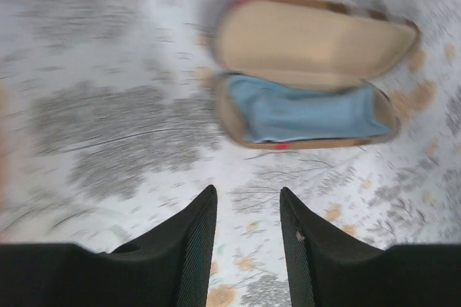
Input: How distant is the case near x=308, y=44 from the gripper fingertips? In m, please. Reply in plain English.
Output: Distance is 0.142m.
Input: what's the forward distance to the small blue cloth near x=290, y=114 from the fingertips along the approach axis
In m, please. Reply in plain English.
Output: Roughly 0.082m.
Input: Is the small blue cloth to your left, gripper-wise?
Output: no
